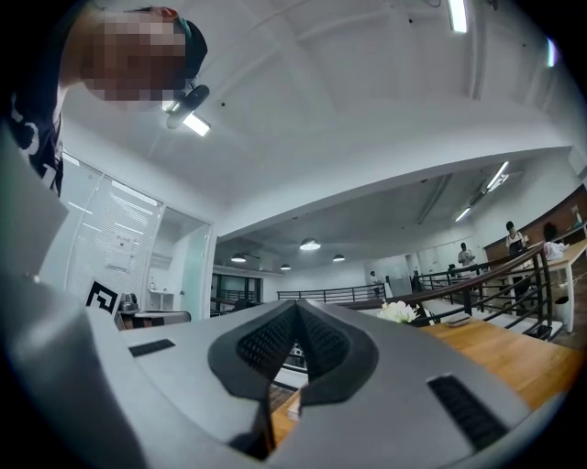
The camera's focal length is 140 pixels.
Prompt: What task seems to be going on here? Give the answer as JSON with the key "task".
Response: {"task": "a gripper is being held or moved over a wooden surface near some white flowers, but the exact task isn't clear"}

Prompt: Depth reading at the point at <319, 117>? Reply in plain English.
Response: 1.94m.

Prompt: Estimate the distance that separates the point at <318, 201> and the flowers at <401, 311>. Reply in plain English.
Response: 1.43m

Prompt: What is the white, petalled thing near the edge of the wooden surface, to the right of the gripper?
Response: It looks like a bunch of white flowers.

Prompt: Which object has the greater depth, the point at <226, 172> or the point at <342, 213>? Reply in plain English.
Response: The point at <342, 213> is further away.

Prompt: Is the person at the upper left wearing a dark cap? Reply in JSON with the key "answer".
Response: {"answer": "yes"}

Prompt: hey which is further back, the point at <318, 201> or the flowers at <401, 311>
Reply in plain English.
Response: The farther one is the point at <318, 201>.

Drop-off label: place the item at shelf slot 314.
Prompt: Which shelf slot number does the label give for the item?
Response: The label gives shelf slot 314.

